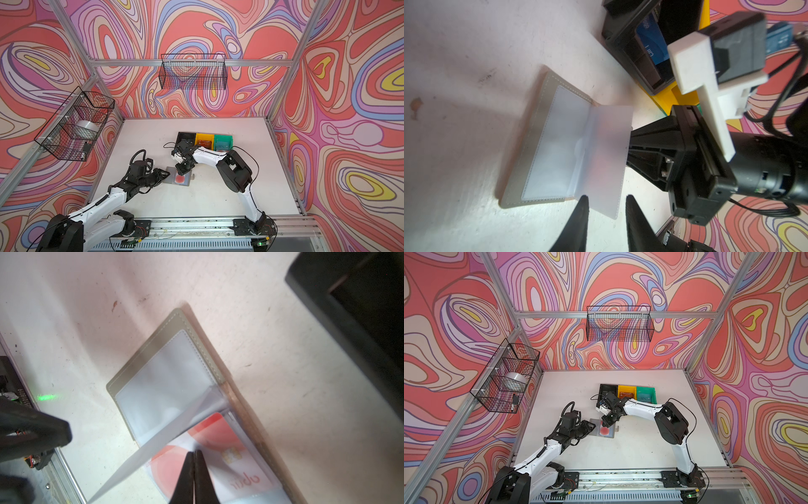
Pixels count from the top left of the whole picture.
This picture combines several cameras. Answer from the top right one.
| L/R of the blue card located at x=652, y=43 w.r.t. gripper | Right. |
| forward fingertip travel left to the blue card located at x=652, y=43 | 13.6 cm. |
